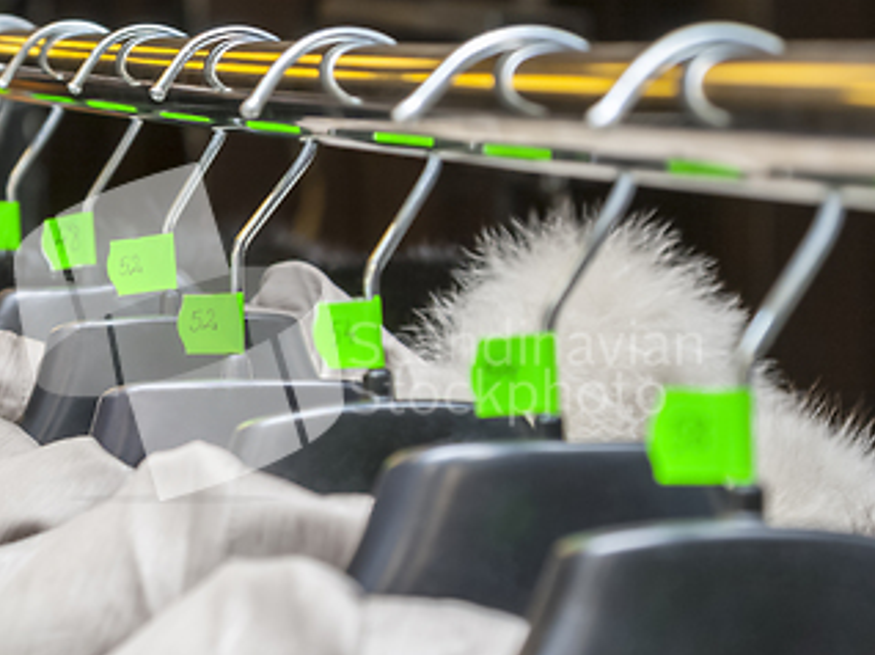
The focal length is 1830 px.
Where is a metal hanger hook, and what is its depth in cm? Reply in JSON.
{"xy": [675, 56], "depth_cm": 44.6}
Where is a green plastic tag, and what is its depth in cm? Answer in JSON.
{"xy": [703, 438], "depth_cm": 48.0}
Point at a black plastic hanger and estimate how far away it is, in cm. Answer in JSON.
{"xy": [730, 634], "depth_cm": 46.6}
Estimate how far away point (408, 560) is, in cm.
50.8
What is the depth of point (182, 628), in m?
0.453
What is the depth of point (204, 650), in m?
0.451
